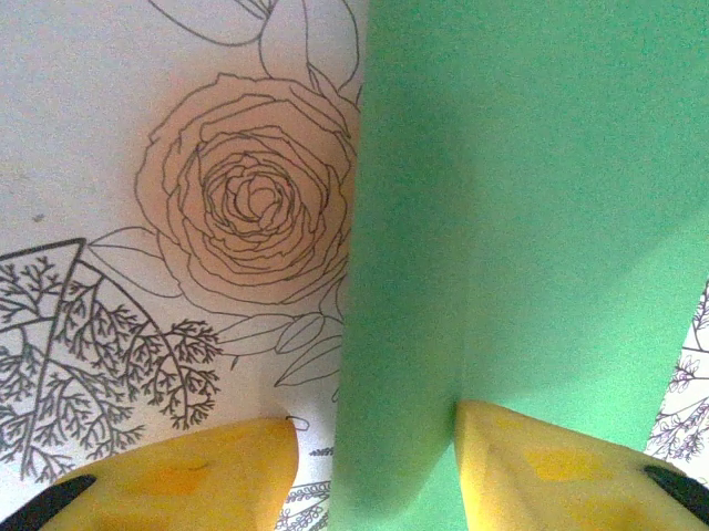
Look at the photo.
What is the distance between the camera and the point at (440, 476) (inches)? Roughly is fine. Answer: 4 in
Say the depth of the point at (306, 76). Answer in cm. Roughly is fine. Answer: 7 cm
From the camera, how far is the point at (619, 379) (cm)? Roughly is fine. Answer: 11 cm
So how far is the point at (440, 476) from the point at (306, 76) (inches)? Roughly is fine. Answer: 4 in
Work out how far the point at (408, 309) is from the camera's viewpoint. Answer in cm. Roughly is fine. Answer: 8 cm
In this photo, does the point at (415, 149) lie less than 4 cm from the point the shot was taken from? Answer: nope
